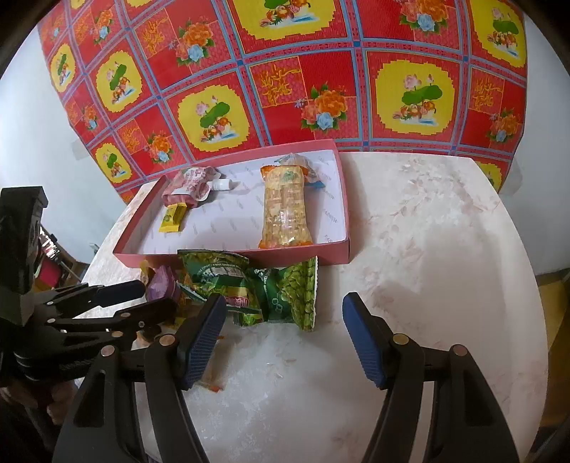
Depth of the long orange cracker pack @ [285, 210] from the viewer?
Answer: Looks like 7.9 inches.
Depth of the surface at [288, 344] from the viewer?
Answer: Looks like 5.8 inches.
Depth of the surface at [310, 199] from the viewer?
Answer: Looks like 9.4 inches.
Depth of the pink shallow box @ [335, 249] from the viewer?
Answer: Looks like 6.4 inches.
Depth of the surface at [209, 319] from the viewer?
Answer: Looks like 3.4 inches.
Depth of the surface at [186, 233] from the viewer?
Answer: Looks like 9.9 inches.
